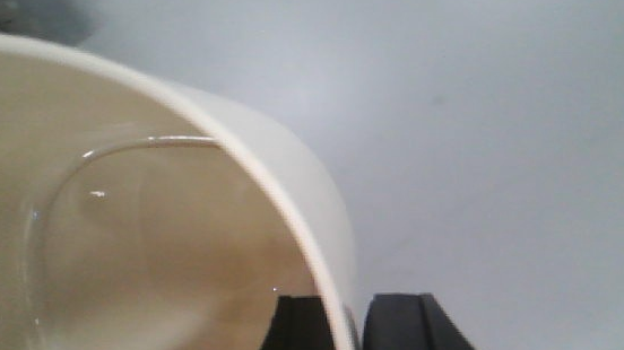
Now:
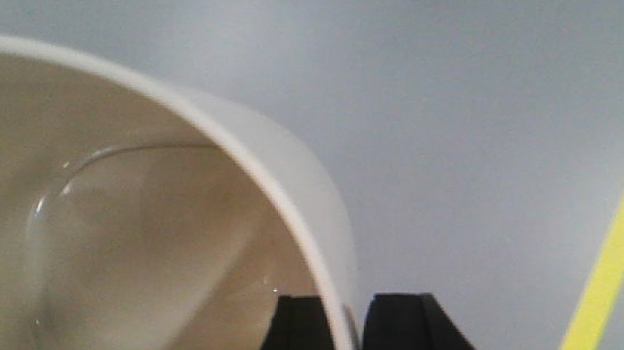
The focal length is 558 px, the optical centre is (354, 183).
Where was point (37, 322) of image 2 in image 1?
moved
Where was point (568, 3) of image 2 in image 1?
[622, 44]
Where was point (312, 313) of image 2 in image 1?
on the gripper
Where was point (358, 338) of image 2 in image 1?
on the gripper
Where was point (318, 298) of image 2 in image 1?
on the gripper
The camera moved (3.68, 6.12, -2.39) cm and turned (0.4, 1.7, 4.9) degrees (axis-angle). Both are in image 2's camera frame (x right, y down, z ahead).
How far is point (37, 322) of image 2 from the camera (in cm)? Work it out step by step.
In image 1: it moved, so can't triangulate
Estimated depth ≈ 18.6 cm
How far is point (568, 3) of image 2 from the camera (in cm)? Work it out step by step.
In image 1: (622, 44)
Lens distortion: small
With the camera's turn undone = (622, 44) rotated by (-0.4, -1.7, -4.9) degrees = (589, 29)
Disparity in y = 29 − 3 = 26 px
Pixels from centre = 29 − 183 = -154 px
Depth = (focal length × move down − pixels from centre × move ahead) / disparity = (558 × 6.12 − (-154) × (-2.39)) / 26 = (3414.96 − 368.06) / 26 = 3046.9 / 26 = 117.2 cm
